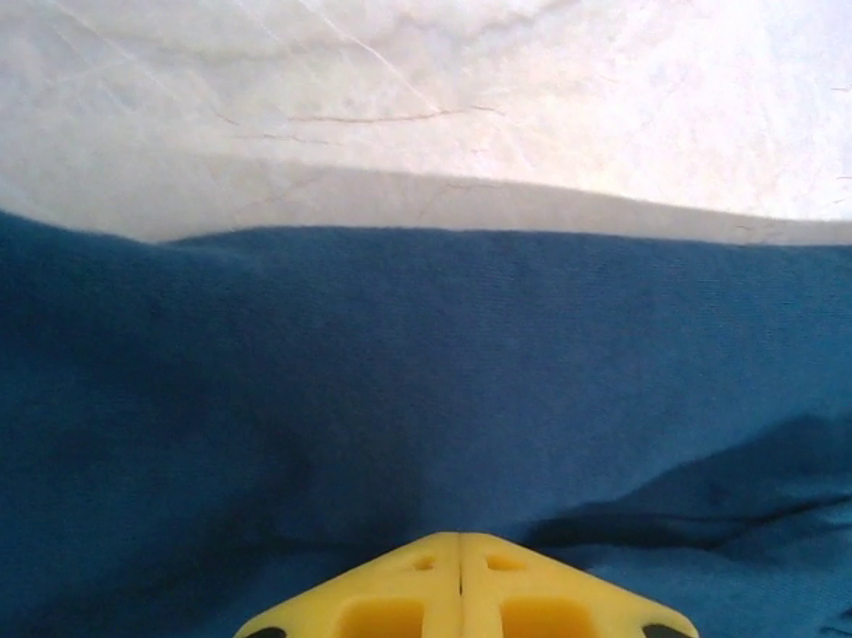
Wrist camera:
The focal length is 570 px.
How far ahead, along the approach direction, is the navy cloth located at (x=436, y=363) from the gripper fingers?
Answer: Estimated 0.031 meters.
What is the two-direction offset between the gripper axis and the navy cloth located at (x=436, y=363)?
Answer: You'd move 0.005 meters to the left and 0.021 meters up.
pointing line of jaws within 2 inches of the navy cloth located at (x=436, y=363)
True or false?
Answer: true
